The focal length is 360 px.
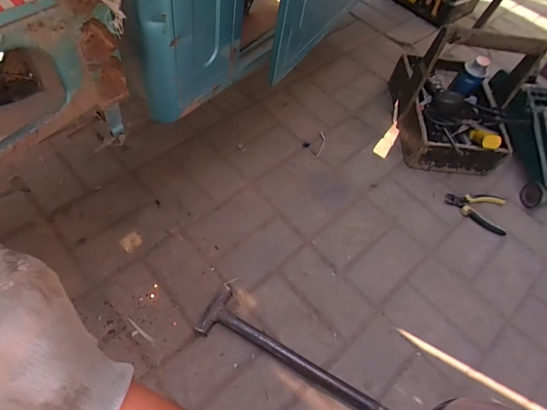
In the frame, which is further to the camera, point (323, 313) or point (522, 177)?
point (522, 177)

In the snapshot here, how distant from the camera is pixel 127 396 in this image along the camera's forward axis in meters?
0.215

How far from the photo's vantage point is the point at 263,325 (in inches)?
27.28

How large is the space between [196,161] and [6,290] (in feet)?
2.269

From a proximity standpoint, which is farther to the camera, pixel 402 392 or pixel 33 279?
pixel 402 392

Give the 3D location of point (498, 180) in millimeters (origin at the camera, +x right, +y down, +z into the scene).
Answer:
(569, -63, 940)

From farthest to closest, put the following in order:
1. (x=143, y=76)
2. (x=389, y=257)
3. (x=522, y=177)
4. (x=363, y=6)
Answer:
(x=363, y=6), (x=522, y=177), (x=389, y=257), (x=143, y=76)

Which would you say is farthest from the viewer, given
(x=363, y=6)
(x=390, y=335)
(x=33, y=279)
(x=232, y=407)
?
(x=363, y=6)

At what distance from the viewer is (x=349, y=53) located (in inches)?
44.12

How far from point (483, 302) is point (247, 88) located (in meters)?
0.770

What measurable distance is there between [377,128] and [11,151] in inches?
33.09

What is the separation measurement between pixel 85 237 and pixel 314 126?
24.23 inches

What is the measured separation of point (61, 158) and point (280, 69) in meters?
0.554

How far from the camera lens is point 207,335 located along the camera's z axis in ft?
2.170

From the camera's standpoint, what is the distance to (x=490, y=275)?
797 millimetres

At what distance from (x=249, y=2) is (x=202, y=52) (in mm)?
240

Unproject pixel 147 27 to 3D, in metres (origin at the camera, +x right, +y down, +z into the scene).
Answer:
(-0.167, -0.235, 0.469)

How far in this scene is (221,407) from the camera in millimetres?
612

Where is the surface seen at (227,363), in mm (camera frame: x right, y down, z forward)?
(-84, 285, 647)

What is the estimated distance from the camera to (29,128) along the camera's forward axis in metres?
0.393

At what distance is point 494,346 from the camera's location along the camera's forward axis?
737mm

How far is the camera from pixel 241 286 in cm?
72.8

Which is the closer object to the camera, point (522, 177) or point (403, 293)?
point (403, 293)
